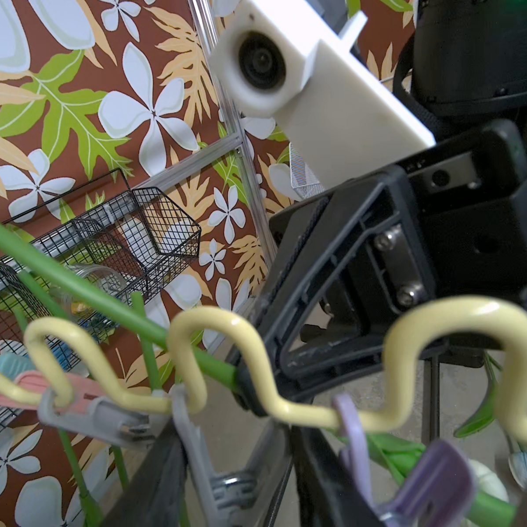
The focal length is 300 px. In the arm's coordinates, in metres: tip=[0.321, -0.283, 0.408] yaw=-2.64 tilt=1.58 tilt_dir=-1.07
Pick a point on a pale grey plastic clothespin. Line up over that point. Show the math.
Pale grey plastic clothespin: at (236, 495)
Where the gripper would land: (243, 426)
Error right in the image: about -0.003 m
Error up in the image: about -0.016 m
Image right, in the arm's axes = (cos(yaw), sin(yaw)) = (cos(-2.64), sin(-2.64)) = (-0.877, -0.481)
Image up, in the arm's axes = (-sin(yaw), cos(yaw)) = (0.481, -0.877)
Move = error right * image right + error up * image up = -0.003 * (-0.877, -0.481) + (-0.016) * (0.481, -0.877) = (-0.005, 0.015) m
Goal = tip + move = (0.321, -0.283) + (-0.005, 0.015) = (0.316, -0.268) m
Distance to move = sqrt((-0.005)^2 + 0.015^2) = 0.016 m
Lined up already (within 0.02 m)? 0.016 < 0.02, so yes
